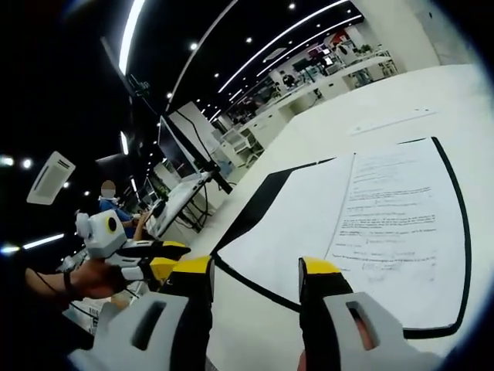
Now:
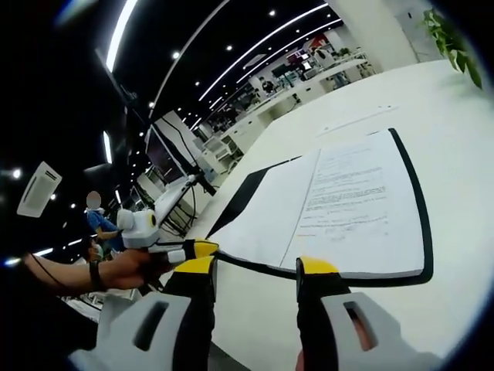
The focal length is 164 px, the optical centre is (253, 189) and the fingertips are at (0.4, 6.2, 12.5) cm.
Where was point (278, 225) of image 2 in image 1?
[304, 247]
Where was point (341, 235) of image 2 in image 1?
[382, 275]
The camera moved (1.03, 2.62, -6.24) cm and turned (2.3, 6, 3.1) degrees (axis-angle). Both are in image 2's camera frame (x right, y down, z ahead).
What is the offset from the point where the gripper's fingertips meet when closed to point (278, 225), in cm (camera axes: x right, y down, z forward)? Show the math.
Match in image 1: (304, 247)
Lens distortion: too large to triangulate
Estimated depth ≈ 28.2 cm
Right of the camera ≈ 4.5 cm
Down from the camera ≈ 6.4 cm
Offset = (right, down, depth) - fingertips = (4.5, 6.4, 28.2) - (0.4, 6.2, 12.5) = (4.1, 0.2, 15.7) cm
If I closed now, would that point be between the fingertips? no
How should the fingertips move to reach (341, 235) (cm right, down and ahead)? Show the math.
Match in image 1: (382, 275)
Lens distortion: too large to triangulate
Estimated depth ≈ 18.1 cm
Right of the camera ≈ 11.3 cm
Down from the camera ≈ 5.9 cm
Offset = (right, down, depth) - fingertips = (11.3, 5.9, 18.1) - (0.4, 6.2, 12.5) = (10.9, -0.3, 5.6) cm
If I closed now, would that point be between the fingertips? no
